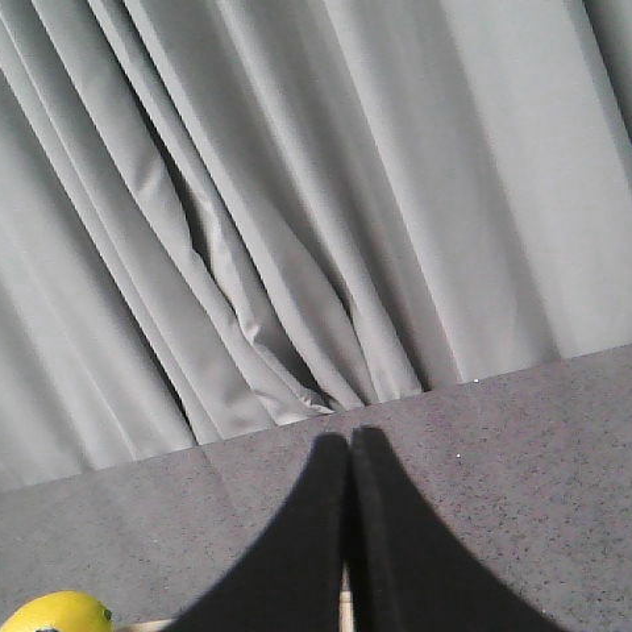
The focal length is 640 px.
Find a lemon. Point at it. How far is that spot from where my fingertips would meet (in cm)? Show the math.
Where the fingertips would meet: pixel (359, 477), depth ≈ 11.7 cm
Lemon: pixel (67, 611), depth ≈ 47.9 cm
Ahead = object depth − fingertip depth = 47.9 − 11.7 = 36.2 cm
Right of the fingertips ≈ -21.2 cm
Down from the fingertips ≈ 19.6 cm
Distance = √(ahead² + right² + down²) = √(36.2² + (-21.2)² + 19.6²) = 46.3 cm
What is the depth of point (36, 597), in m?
0.664
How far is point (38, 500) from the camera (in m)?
0.900
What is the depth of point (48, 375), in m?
0.915
